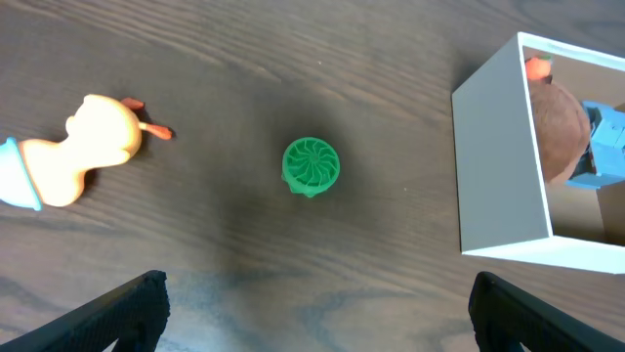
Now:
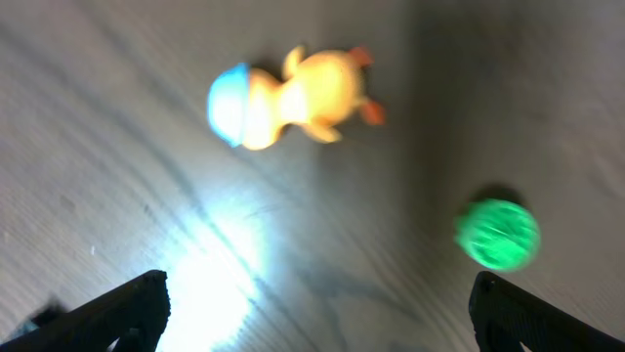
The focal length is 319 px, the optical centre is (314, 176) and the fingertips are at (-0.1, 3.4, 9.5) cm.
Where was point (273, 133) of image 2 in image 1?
[77, 183]
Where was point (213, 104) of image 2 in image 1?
out of view
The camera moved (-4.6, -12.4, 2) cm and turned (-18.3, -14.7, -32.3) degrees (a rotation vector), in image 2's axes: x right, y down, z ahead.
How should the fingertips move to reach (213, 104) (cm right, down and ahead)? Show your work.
Same point in image 1: out of view, so can't triangulate
Depth by eye ≈ 21.1 cm
Right of the camera = (x - centre x) × depth / focal length = (213 - 314) × 21.1 / 319 = -6.7 cm
Down from the camera = (y - centre y) × depth / focal length = (104 - 176) × 21.1 / 319 = -4.8 cm
From the fingertips = (right, down, depth) - fingertips = (-6.7, -4.8, 21.1) - (-0.1, 3.4, 9.5) = (-6.6, -8.2, 11.6) cm
Between the fingers? no
